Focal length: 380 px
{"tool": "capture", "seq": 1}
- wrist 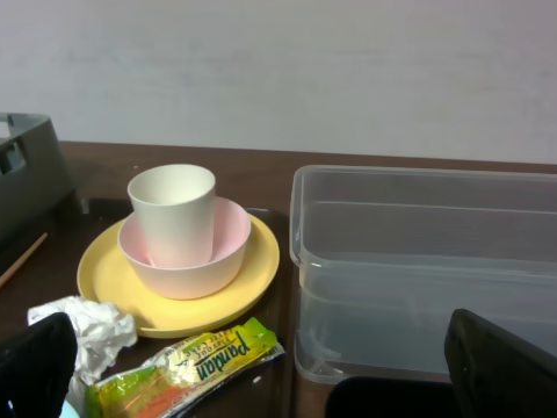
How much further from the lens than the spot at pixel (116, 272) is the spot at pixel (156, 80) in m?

0.239

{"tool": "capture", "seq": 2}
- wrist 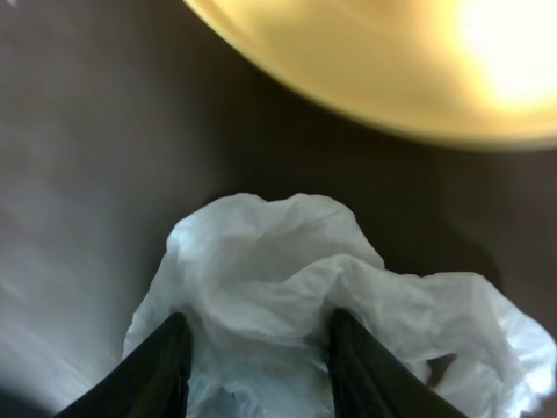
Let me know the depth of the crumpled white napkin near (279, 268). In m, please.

0.093

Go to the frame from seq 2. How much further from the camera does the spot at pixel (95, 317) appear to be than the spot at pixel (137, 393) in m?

0.034

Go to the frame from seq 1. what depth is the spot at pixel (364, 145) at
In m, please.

0.608

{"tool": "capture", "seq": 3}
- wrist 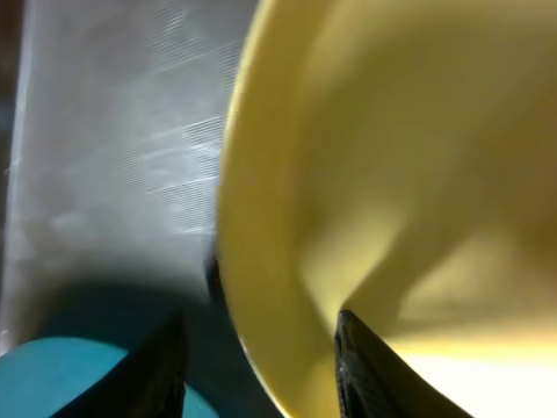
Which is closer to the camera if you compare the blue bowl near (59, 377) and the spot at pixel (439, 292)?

spot at pixel (439, 292)

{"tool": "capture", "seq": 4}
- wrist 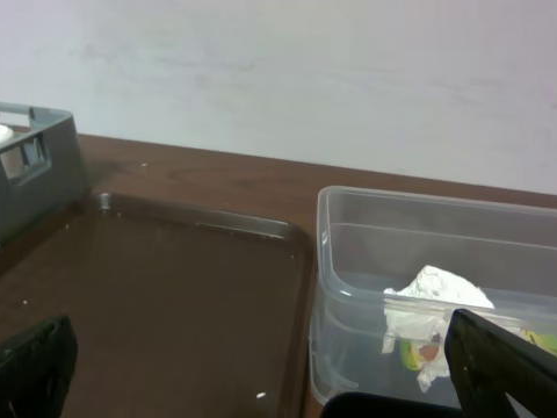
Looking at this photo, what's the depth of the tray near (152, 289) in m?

0.336

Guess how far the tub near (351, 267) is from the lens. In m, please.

0.348

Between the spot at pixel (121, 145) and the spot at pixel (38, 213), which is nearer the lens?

spot at pixel (38, 213)

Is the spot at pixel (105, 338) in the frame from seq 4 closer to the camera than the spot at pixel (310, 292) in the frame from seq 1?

no

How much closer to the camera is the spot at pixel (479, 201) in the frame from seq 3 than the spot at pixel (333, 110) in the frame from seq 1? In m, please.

0.510

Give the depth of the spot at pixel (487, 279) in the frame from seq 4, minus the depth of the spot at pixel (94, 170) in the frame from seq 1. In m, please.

-0.188

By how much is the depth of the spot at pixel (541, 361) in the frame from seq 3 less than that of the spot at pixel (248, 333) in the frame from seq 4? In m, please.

0.220

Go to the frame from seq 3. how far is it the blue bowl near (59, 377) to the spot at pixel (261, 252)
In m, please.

0.081

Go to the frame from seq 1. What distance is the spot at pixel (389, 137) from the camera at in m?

0.598

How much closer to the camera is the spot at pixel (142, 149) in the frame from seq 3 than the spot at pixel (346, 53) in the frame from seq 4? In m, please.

0.452

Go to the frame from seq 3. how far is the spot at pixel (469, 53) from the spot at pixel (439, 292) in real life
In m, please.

0.048

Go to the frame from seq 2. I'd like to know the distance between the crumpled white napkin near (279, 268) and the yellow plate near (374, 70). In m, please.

0.064

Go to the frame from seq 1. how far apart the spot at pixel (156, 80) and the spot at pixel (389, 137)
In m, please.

0.377

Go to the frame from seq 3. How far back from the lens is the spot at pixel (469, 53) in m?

0.064

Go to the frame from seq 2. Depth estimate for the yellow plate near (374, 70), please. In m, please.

0.110

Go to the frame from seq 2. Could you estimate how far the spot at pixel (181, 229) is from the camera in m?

0.094

